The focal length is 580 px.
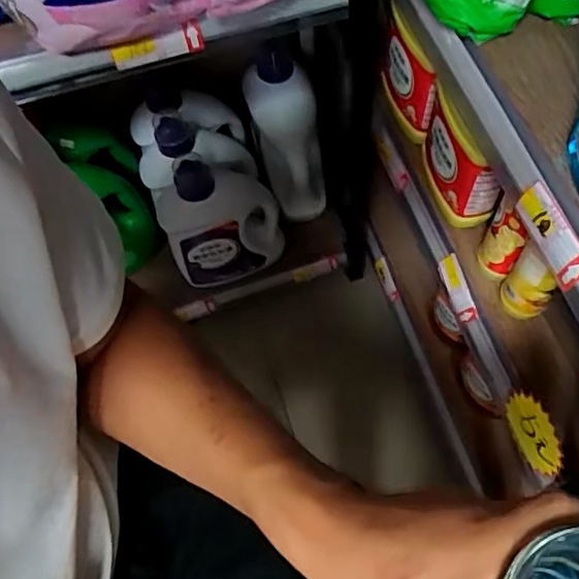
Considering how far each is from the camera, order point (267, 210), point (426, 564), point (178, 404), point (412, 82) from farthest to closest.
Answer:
point (267, 210), point (412, 82), point (178, 404), point (426, 564)

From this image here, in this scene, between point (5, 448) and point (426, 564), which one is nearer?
point (426, 564)

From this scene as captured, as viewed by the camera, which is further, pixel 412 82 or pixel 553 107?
pixel 412 82

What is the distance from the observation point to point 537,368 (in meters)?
0.71

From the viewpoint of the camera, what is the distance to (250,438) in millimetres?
345

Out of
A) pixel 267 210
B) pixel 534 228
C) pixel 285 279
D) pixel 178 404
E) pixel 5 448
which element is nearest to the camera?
pixel 5 448

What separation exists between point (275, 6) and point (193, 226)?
470 millimetres

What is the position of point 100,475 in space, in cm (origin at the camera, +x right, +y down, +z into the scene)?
(-12.9, 12.8, 41.4)

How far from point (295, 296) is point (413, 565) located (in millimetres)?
1005

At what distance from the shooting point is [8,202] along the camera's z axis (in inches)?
9.85

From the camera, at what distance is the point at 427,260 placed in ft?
3.48

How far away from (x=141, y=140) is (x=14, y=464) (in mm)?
866

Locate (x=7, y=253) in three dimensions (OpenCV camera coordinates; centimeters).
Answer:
(-12.1, -1.6, 26.3)

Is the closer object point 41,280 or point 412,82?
point 41,280

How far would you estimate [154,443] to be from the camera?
0.39 m

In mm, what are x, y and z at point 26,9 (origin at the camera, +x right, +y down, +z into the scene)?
(-235, -252, 543)

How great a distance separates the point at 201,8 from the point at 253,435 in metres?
0.44

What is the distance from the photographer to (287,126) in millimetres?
1009

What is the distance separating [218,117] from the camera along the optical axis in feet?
3.52

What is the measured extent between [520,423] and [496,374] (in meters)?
0.11

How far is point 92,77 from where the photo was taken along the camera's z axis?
2.124ft

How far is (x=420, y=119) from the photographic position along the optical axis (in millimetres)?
796

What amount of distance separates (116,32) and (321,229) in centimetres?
63.2
